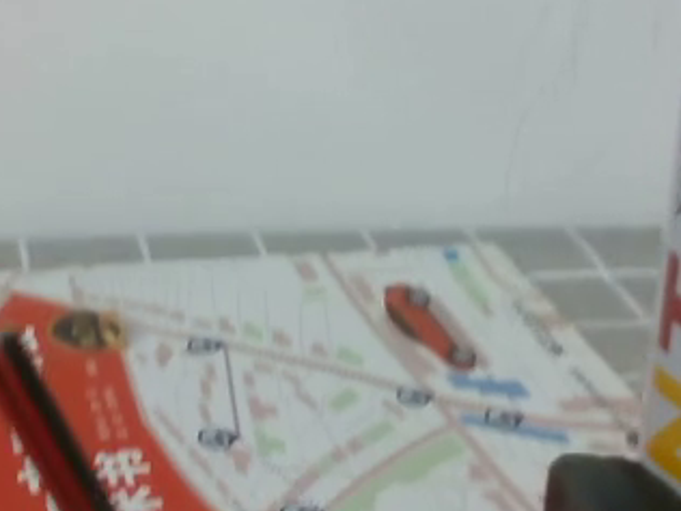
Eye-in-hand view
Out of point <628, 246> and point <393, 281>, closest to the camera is point <393, 281>.
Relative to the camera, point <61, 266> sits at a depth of 19.8in.
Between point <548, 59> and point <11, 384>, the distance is 16.8in.
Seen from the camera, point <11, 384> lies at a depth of 6.2in.
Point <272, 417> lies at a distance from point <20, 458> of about 3.2in.
